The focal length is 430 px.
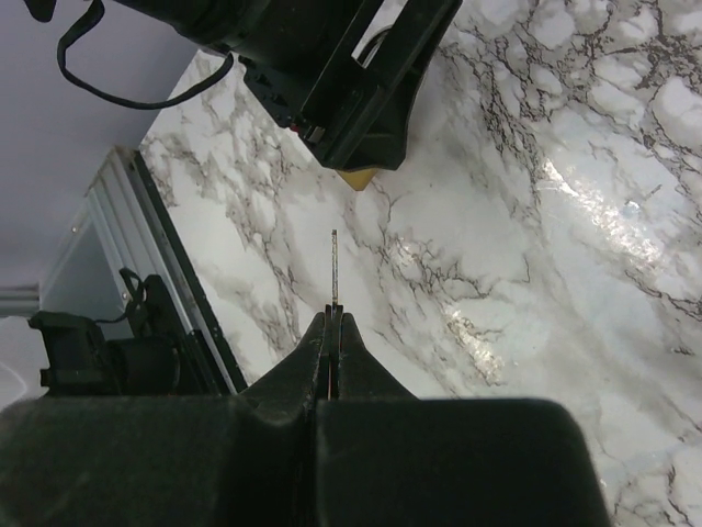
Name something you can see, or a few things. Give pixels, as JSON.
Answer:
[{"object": "thin key", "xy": [335, 267]}]

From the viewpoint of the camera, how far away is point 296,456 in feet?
0.16

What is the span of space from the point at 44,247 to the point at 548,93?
0.67 meters

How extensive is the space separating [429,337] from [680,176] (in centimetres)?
17.0

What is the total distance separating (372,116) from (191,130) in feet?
1.04

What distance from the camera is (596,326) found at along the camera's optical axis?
24.0 centimetres

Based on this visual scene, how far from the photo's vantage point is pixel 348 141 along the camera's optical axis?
217 mm

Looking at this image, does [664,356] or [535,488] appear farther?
[664,356]

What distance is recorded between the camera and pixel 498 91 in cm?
27.8

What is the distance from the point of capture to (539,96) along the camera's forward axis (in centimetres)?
26.3

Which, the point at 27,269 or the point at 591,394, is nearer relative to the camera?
the point at 591,394

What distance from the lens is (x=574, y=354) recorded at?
0.24 meters

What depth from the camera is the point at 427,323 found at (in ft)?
0.97

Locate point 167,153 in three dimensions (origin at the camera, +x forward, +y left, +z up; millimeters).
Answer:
(483, 210, 127)

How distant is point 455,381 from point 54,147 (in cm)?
52.5

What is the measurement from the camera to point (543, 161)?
0.26 m

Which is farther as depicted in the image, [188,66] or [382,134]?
[188,66]

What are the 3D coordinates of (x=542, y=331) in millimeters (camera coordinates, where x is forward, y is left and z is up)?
(255, -112, -39)
